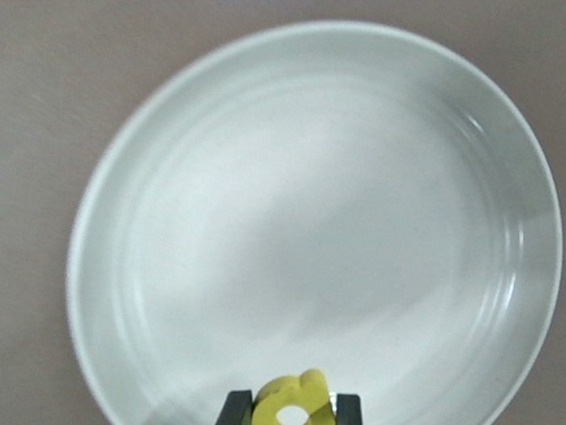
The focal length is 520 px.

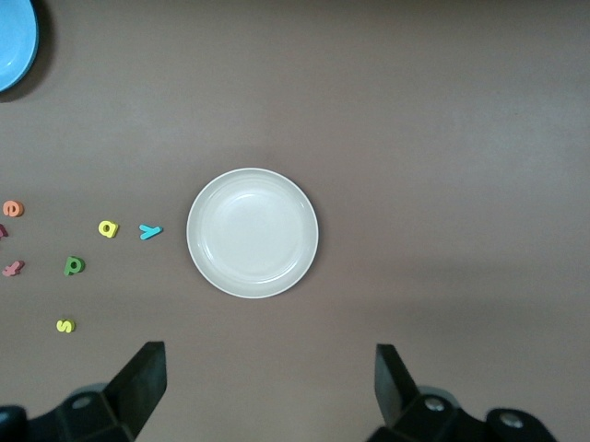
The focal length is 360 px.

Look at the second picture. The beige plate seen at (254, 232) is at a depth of 55.3 centimetres.
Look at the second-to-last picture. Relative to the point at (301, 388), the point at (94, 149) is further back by 4.5 centimetres.
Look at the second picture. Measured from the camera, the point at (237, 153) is 54.6 centimetres away.
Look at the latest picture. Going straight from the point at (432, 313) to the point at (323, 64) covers 42.1 centimetres.
